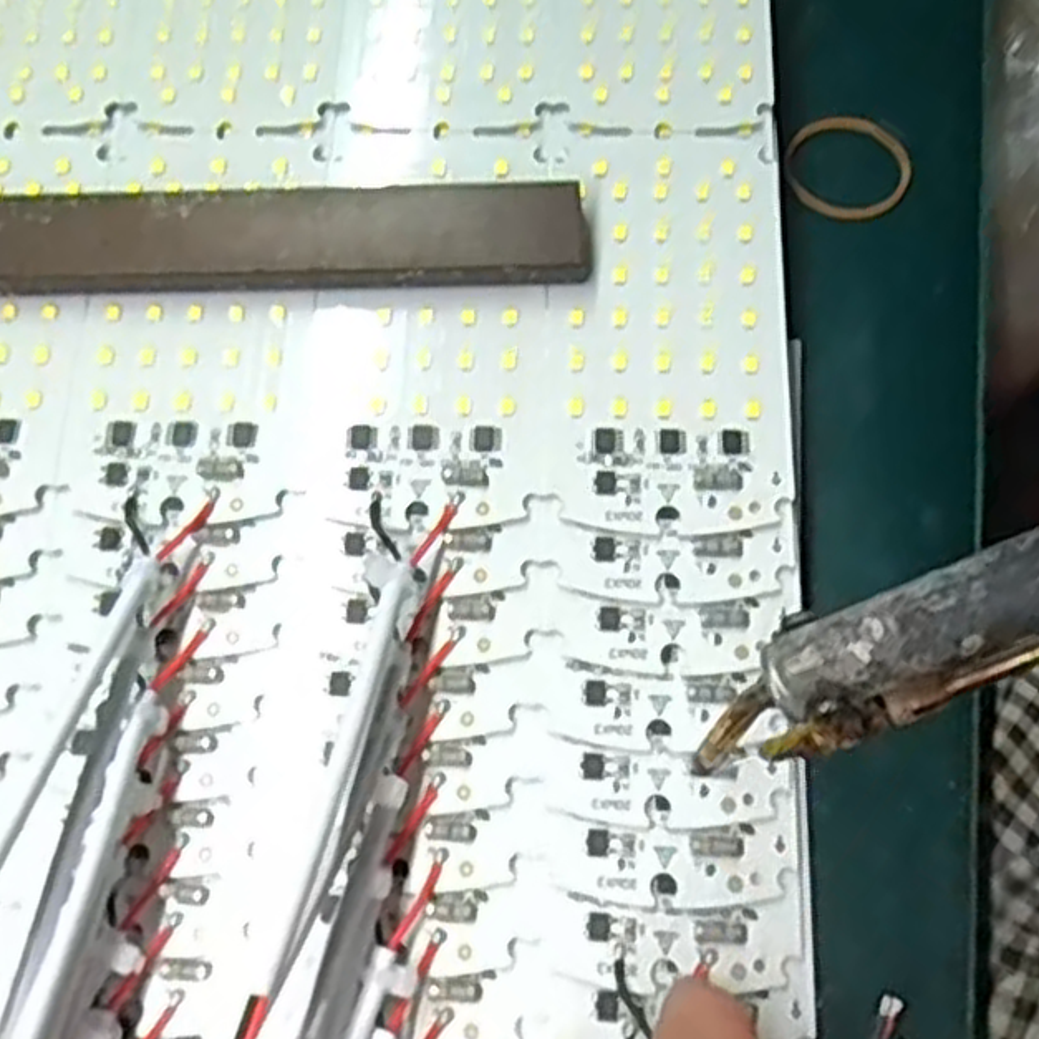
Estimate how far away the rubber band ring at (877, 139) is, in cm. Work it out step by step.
Opposite edges: (783, 169), (913, 169)
Physical size: about 3.4 cm
Size in pixels = 913 - 783 = 130 px
Focal length: about 1070 px
Depth = focal length * physical size / size in pixels = 1070 * 3.4 / 130 = 28.0 cm
